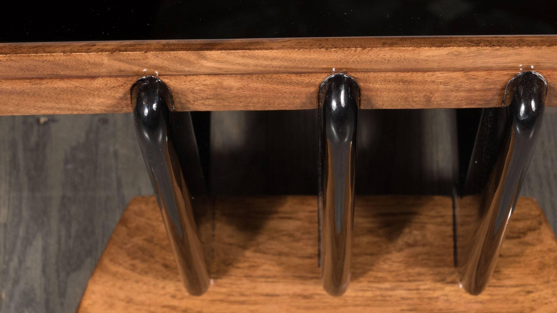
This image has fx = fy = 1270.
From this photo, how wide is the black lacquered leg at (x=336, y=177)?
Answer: 2.8 centimeters
